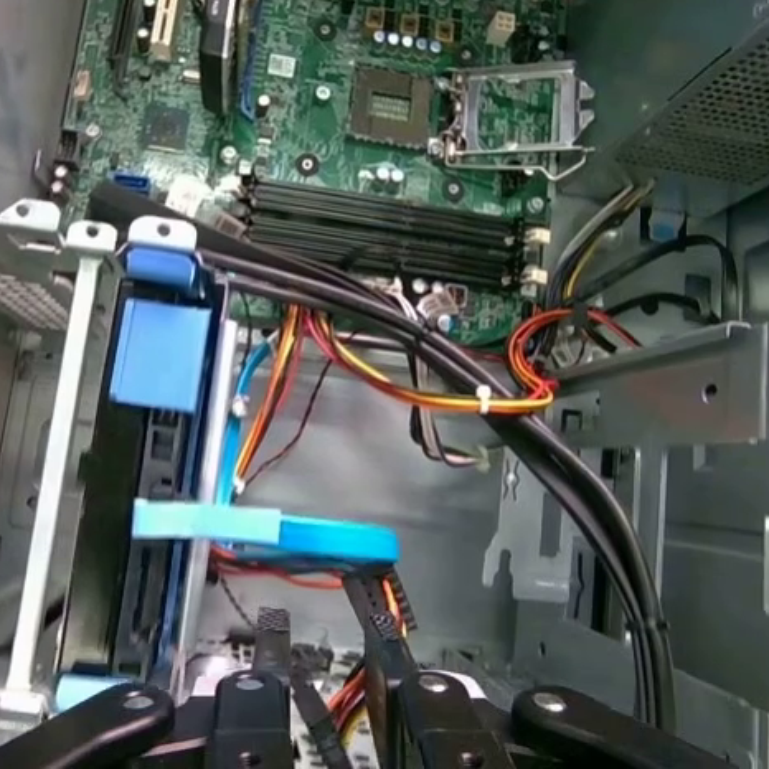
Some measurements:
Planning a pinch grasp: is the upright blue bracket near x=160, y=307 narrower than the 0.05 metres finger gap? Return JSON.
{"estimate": true}

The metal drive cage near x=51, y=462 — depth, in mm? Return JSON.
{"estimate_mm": 162}

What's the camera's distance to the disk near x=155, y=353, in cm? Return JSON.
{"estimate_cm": 16.5}

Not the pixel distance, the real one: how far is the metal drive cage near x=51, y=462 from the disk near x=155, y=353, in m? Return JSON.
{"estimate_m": 0.037}

